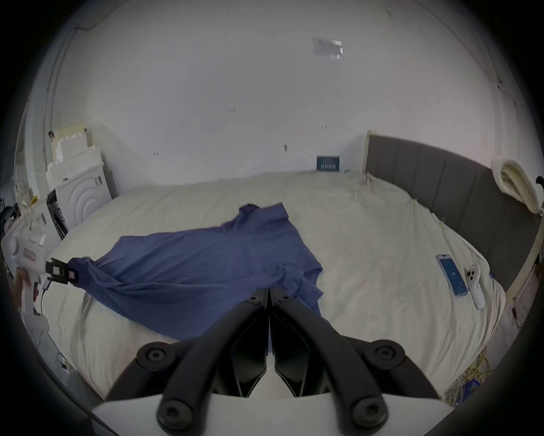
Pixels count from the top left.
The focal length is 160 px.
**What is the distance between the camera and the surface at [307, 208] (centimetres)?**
Roughly 58.5 centimetres.

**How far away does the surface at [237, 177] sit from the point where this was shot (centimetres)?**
Roughly 111.1 centimetres.

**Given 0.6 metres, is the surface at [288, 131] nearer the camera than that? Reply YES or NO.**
NO.

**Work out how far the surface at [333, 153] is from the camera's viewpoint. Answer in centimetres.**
Roughly 104.7 centimetres.

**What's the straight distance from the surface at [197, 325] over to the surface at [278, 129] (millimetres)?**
Roughly 1086 millimetres.

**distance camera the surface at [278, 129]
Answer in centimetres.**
Roughly 96.3 centimetres.

